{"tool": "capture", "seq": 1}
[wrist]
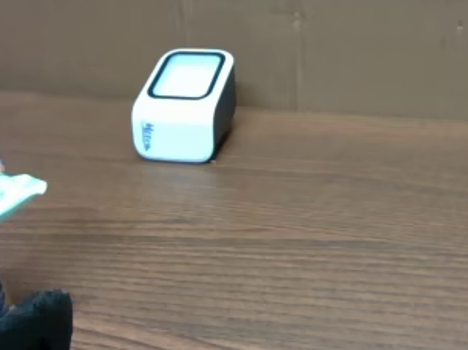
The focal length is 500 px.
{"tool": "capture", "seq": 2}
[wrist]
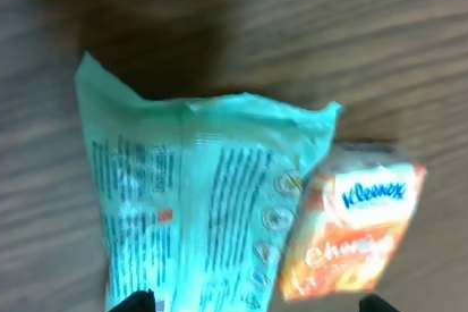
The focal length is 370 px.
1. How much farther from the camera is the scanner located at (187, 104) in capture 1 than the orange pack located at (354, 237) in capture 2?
35.7 cm
